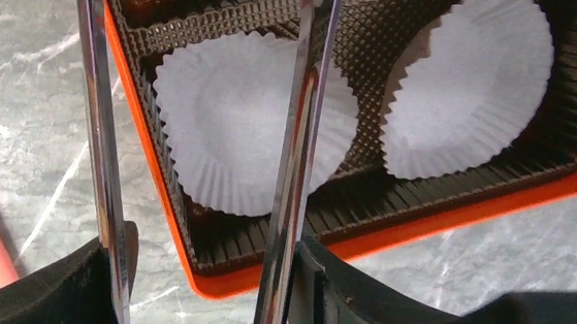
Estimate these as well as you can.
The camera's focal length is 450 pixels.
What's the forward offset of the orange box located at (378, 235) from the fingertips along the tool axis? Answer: The axial distance from the jaws to the orange box located at (378, 235) is 27 millimetres.
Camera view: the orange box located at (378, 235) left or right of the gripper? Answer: To reach the orange box located at (378, 235), the hand has to go right.
